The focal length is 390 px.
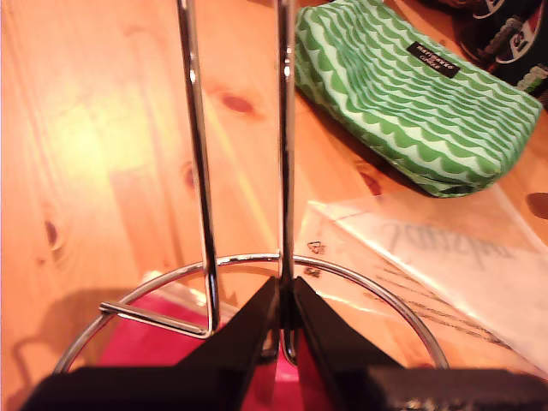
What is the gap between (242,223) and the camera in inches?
10.92

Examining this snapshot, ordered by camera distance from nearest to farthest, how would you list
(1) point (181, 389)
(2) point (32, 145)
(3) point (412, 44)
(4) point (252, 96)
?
(1) point (181, 389) → (2) point (32, 145) → (4) point (252, 96) → (3) point (412, 44)

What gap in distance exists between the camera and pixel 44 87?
0.981 ft

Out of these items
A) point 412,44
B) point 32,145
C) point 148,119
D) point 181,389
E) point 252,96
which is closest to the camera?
point 181,389

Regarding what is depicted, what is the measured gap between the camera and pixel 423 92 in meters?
0.338

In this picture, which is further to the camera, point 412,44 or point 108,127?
point 412,44

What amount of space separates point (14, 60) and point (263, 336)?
1.088ft

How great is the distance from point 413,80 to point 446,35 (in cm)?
13.6

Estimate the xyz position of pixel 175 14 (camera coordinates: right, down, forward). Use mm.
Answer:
(-99, -182, 369)

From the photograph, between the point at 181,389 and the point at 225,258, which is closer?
the point at 181,389

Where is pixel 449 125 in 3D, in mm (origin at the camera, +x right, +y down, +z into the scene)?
(131, -64, 302)

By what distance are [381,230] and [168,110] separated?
0.193m

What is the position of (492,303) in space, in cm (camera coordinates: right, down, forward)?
(15.6, 7.0, 28.5)

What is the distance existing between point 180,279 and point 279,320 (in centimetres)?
14.7

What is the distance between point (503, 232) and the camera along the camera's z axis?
32.0 centimetres

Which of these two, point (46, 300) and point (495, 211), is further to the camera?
point (495, 211)

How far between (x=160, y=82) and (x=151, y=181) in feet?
0.323

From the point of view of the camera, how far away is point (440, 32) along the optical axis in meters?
0.440

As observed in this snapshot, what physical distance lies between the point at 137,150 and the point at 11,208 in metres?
0.088

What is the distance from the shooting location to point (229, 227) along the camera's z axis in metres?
0.274

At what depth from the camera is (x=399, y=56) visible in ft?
1.219

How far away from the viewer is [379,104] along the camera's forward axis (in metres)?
0.322

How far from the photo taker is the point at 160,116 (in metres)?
0.308
